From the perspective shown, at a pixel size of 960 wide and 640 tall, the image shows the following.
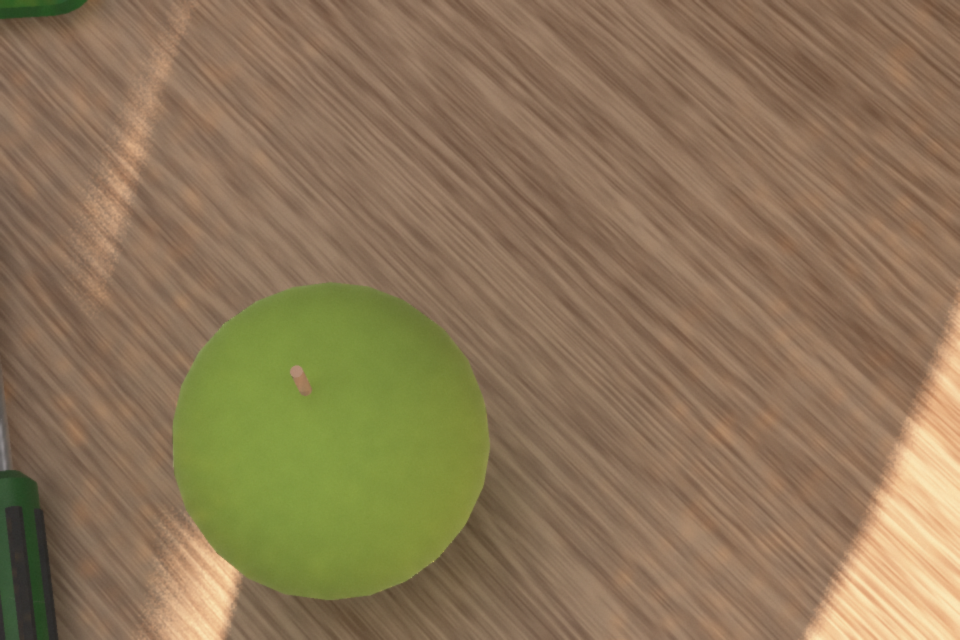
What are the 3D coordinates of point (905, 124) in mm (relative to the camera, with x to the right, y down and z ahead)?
(99, -46, 490)

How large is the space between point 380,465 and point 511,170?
0.358 feet

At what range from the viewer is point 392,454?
413mm

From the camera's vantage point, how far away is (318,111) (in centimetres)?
50.7

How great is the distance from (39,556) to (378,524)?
3.54 inches

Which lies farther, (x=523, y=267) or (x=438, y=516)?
(x=523, y=267)

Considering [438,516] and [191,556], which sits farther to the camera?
[191,556]

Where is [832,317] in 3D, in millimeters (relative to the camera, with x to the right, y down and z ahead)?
(79, -1, 474)

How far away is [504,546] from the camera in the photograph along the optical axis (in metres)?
0.461

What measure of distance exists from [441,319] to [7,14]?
13.8 cm

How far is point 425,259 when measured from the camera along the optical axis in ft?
1.606

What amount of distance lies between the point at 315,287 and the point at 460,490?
0.052m

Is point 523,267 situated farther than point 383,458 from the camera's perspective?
Yes

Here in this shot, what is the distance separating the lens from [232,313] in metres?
0.489

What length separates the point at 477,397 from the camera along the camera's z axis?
43.4cm

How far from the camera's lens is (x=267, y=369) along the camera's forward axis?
417 millimetres

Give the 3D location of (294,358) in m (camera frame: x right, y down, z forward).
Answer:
(-0.037, 0.008, 0.417)

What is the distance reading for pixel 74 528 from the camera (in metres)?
0.473

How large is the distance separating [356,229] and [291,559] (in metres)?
0.103

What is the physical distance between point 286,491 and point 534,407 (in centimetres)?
8.0

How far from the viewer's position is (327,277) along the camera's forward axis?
490 millimetres
